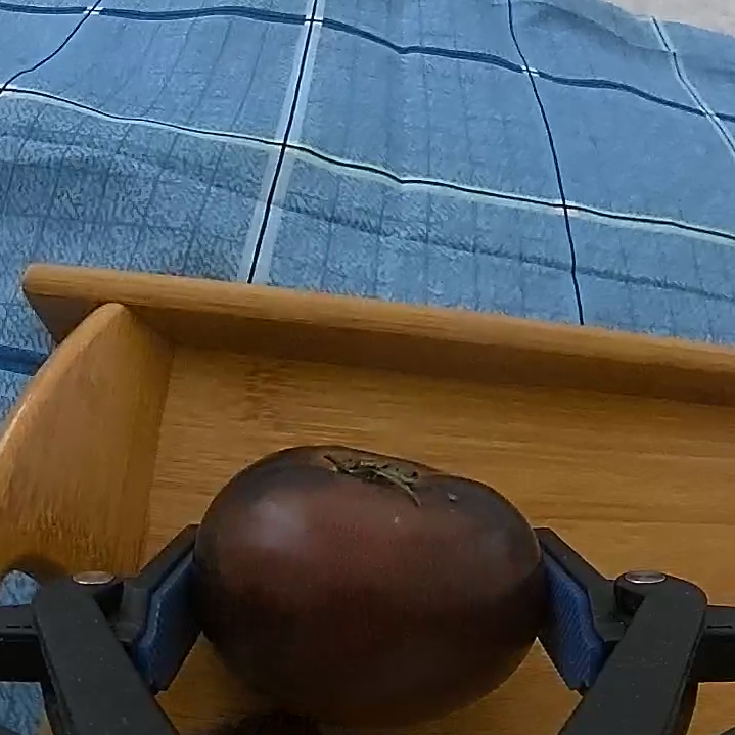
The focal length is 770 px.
How far is the wooden tray seen at (583, 429) located from the dark brown tomato-like fruit seen at (368, 583)?
A) 7.8 centimetres
B) 12.0 centimetres
B) 12.0 centimetres
Find the true width of the dark brown tomato-like fruit seen at (368, 583).
A) 8.7 centimetres
B) 4.0 centimetres
C) 5.9 centimetres
C) 5.9 centimetres
From the camera, how far is the dark brown tomato-like fruit seen at (368, 583)?
A) 7.4 centimetres
B) 11.3 centimetres
C) 4.9 centimetres
B) 11.3 centimetres
